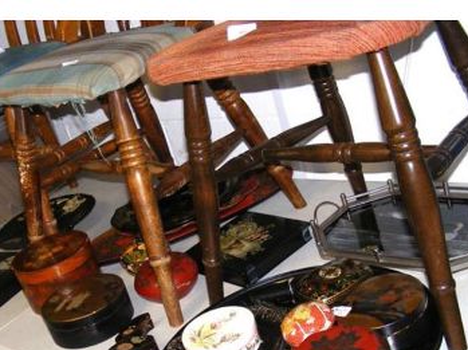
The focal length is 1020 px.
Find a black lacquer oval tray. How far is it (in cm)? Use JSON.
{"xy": [270, 331], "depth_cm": 160.8}
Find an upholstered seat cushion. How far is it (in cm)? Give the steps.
Location: (271, 47)
Endpoints: (148, 63), (427, 23)
Span in pixels = √((427 - 148)² + (63 - 23)²) = 282 px
Real span ≈ 38.8 cm
Depth = focal length · real span / span in pixels = 1020 · 38.8 / 282 = 140.3 cm
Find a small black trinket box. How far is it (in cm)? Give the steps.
Location: (255, 246)
Endpoints: (199, 267), (309, 225)
Span in pixels = √((309 - 199)² + (267 - 225)²) = 118 px
Real span ≈ 22.1 cm
Depth = focal length · real span / span in pixels = 1020 · 22.1 / 118 = 191.0 cm
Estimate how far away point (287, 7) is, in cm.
146.1
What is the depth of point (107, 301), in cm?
179.9
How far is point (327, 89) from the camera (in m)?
1.854
